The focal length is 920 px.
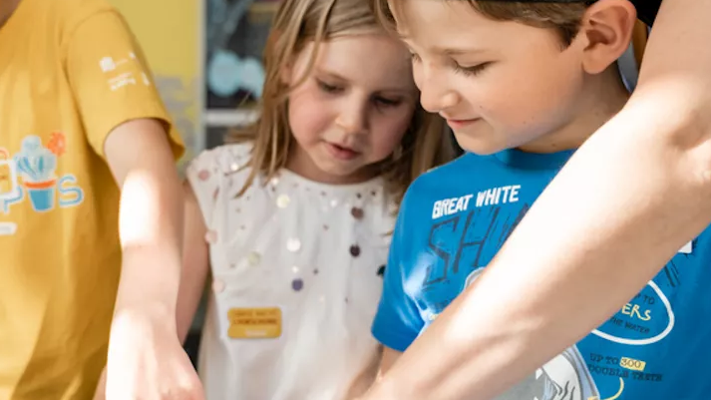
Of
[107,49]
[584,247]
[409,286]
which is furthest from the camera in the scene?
[107,49]

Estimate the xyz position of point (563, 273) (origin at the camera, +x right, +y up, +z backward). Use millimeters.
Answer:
(125, -44, -565)

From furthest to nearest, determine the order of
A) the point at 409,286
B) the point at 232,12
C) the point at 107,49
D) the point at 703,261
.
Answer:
the point at 232,12 > the point at 107,49 > the point at 409,286 > the point at 703,261

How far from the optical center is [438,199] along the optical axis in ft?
3.40

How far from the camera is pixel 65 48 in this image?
4.21ft

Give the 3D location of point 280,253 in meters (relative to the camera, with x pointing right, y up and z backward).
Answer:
(-0.11, -0.08, -1.33)

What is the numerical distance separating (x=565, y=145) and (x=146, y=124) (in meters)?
0.54

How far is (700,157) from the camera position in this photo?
0.58m

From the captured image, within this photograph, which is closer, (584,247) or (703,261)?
(584,247)

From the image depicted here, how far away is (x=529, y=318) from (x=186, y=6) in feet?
10.2

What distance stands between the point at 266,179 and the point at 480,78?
60cm

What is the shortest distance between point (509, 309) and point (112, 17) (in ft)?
2.95

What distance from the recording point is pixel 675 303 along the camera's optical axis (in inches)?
33.8

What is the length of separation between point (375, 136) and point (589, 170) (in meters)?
0.64

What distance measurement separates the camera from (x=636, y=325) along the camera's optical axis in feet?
2.83

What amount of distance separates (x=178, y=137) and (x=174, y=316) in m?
0.44

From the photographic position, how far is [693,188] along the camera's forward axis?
1.89ft

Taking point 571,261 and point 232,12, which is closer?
point 571,261

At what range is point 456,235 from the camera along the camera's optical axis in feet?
3.24

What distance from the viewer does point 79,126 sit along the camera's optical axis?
50.5 inches

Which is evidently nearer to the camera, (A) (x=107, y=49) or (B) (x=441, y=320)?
(B) (x=441, y=320)

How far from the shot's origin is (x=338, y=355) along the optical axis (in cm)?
126

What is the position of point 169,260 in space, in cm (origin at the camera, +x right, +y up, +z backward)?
(-20, -6, -98)
